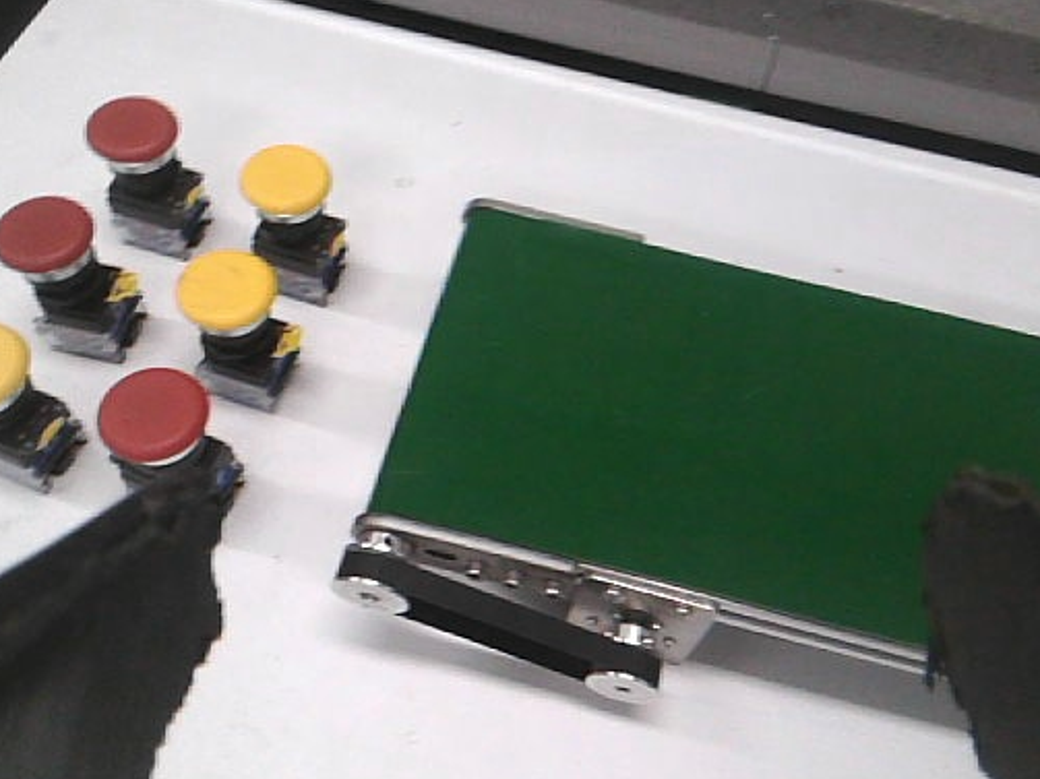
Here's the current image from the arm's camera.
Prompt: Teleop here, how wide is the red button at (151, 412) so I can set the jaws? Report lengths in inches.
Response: Just about 1.5 in.

